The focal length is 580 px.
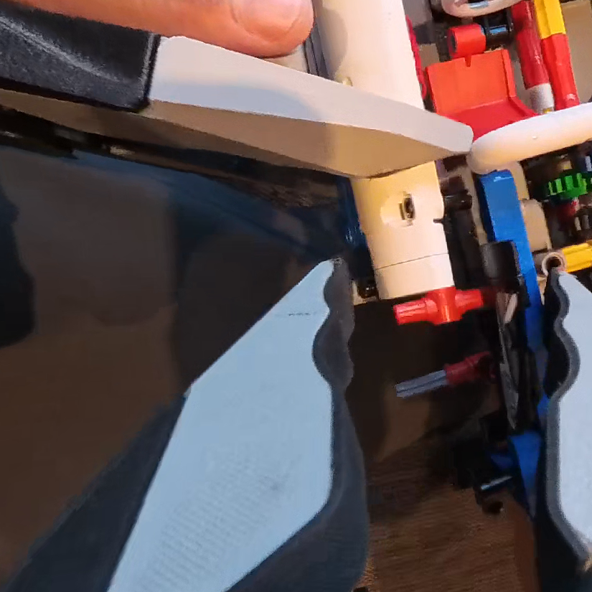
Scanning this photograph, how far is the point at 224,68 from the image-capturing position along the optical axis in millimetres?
122

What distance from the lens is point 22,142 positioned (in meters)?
0.184

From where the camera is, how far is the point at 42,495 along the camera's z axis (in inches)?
11.63

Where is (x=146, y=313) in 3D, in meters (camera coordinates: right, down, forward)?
(-0.065, 0.010, 0.303)

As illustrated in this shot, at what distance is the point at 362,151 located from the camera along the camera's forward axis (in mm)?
128

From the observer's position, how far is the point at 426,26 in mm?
144

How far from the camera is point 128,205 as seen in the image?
307mm

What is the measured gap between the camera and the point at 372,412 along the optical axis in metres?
0.326

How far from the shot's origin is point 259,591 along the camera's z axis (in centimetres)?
6.6

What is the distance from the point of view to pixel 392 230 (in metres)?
0.137
